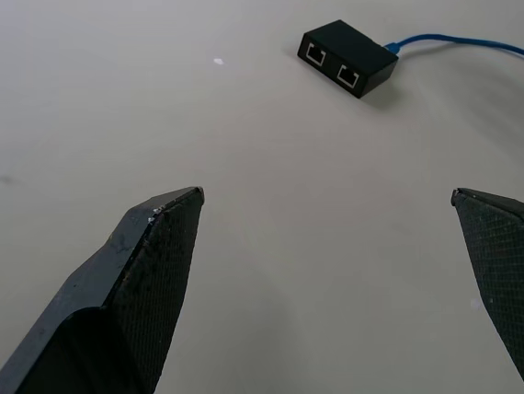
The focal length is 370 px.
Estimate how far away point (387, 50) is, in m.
0.267
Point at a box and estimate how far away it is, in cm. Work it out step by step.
Pixel: (347, 58)
Opposite edges: (309, 31), (384, 81)
Span in the image = √((384 - 309)² + (81 - 31)²) = 90 px
Real span ≈ 6.4 cm
Depth = focal length · real span / span in the image = 370 · 6.4 / 90 = 26.3 cm
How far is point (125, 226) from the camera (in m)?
0.070
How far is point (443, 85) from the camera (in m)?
0.289
